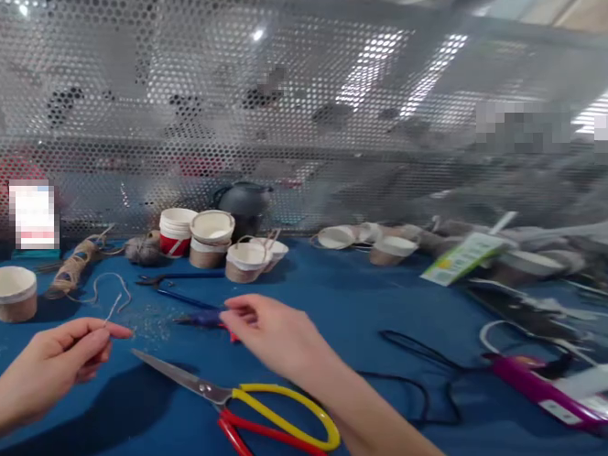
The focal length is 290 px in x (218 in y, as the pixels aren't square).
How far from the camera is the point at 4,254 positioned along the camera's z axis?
36.4cm

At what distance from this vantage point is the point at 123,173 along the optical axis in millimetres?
634

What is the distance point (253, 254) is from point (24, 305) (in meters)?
0.406

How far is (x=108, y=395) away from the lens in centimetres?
23.2

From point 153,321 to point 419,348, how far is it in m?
0.376

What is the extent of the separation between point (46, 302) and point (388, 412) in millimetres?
428

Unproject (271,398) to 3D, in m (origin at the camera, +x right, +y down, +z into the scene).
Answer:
(-0.020, 0.245, 0.323)

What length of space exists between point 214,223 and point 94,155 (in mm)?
388

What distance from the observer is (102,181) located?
603 millimetres

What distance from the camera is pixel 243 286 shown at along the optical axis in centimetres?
54.1

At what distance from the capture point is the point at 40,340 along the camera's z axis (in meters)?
0.147

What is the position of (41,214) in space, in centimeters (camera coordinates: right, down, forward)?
(-45.1, -5.5, 42.1)

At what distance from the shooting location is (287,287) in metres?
0.590

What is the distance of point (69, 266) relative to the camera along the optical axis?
37.2cm

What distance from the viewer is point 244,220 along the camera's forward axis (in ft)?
1.957

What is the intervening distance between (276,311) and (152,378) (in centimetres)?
17.8

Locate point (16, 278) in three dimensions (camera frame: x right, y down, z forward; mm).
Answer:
(-331, 76, 255)

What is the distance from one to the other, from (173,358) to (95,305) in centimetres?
16.0
